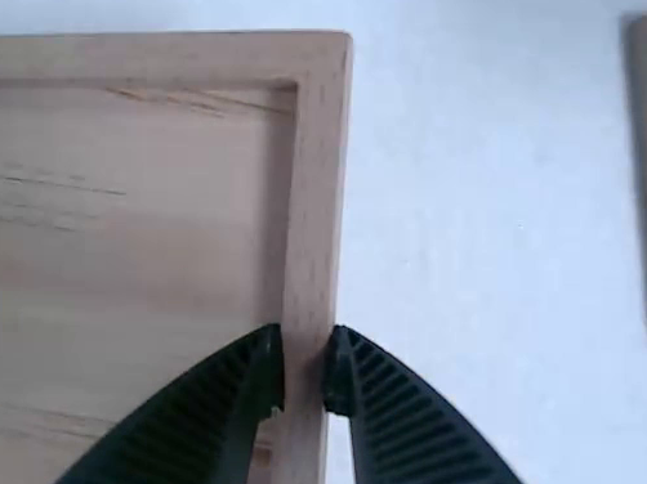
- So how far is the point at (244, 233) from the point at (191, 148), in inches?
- 1.0 inches
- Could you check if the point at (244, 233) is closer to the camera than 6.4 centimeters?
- no
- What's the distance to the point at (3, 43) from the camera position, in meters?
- 0.146 meters
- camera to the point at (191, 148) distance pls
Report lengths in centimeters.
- 14.9 centimeters
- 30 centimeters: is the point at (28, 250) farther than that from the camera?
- no
